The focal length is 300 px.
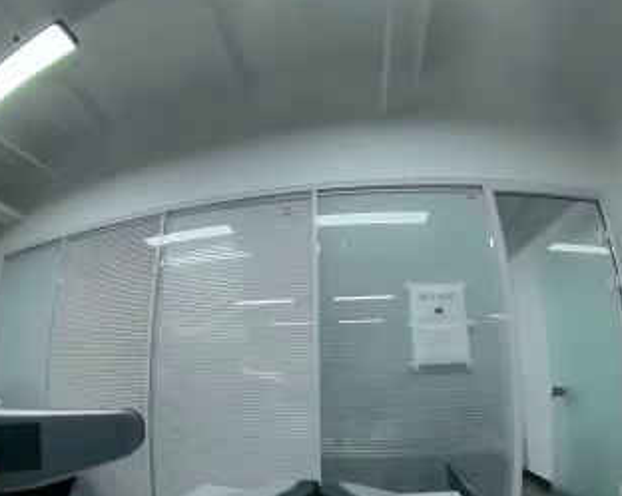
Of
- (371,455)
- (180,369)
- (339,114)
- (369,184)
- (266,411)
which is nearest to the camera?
(371,455)

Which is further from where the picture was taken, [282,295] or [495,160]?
[495,160]

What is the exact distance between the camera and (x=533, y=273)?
6.199 ft

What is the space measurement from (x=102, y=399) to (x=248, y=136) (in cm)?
214.2

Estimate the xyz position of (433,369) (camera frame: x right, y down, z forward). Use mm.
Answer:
(664, 622, 1446)

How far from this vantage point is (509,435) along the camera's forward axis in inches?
48.47

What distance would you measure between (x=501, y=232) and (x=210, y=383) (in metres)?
1.973

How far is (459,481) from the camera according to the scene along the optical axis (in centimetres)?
80.4

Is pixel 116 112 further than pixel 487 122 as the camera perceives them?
Yes

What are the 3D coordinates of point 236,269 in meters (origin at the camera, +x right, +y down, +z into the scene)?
(-0.460, 0.124, 1.848)

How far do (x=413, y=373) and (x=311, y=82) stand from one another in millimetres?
2267

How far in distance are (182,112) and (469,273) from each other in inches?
100.67

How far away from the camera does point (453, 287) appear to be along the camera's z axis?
1.613m

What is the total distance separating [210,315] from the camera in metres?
1.749

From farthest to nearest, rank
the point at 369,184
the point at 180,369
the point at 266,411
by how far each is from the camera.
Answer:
the point at 369,184, the point at 180,369, the point at 266,411

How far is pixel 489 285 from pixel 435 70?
1.799m

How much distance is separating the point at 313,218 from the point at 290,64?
4.656 ft

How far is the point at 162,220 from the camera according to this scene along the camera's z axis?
2.098 metres

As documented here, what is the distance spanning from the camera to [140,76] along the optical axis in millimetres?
2404

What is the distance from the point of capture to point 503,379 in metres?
1.367

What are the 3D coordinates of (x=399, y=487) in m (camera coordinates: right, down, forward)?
(0.479, 1.217, 1.205)

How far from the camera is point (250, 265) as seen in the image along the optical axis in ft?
6.047

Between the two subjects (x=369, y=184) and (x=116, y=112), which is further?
(x=116, y=112)
